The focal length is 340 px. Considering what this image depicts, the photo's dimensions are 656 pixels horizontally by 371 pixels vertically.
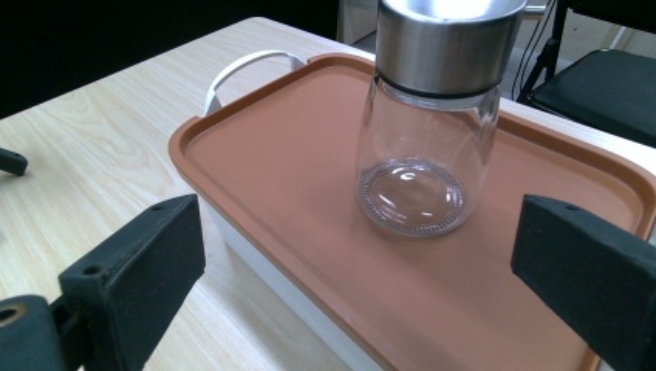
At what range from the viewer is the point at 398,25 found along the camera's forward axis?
0.113m

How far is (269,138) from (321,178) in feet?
0.177

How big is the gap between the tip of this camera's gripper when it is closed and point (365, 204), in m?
0.068

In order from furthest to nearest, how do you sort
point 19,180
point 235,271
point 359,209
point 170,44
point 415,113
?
point 170,44, point 19,180, point 235,271, point 359,209, point 415,113

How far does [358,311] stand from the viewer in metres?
0.148

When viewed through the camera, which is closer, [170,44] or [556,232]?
[556,232]

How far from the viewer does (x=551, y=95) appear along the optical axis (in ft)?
2.625

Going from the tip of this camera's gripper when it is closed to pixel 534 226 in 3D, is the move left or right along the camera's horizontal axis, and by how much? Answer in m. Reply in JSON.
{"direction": "right", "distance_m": 0.044}

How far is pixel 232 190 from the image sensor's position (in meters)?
0.202

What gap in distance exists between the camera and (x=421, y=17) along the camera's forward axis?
10.7 cm

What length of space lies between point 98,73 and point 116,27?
0.443ft

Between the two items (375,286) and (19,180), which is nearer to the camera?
(375,286)

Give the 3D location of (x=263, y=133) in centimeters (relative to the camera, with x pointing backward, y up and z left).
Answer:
(-23.8, 3.6, 4.5)

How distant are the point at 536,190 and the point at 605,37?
54.38 inches

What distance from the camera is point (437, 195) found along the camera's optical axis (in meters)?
0.159

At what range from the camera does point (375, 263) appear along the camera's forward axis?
0.539 ft

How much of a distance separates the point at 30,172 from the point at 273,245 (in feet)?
1.165

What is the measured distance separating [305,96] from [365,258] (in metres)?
0.153

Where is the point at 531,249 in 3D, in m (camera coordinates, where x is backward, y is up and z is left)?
(-0.088, -0.017, -0.054)

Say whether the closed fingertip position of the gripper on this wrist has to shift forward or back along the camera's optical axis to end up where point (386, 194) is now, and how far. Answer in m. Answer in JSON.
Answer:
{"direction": "forward", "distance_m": 0.055}

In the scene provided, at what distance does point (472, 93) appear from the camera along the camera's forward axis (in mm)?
119

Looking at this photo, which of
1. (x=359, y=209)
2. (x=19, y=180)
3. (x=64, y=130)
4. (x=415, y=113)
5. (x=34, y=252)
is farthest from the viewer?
(x=64, y=130)

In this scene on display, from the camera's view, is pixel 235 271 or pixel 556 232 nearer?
pixel 556 232

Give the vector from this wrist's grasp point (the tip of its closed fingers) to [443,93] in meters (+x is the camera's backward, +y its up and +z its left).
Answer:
(-0.007, 0.039, -0.032)

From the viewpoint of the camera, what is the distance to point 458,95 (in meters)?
0.119

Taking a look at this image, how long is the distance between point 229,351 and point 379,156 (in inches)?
6.57

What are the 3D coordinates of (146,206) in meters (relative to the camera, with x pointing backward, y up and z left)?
(-0.317, -0.020, 0.171)
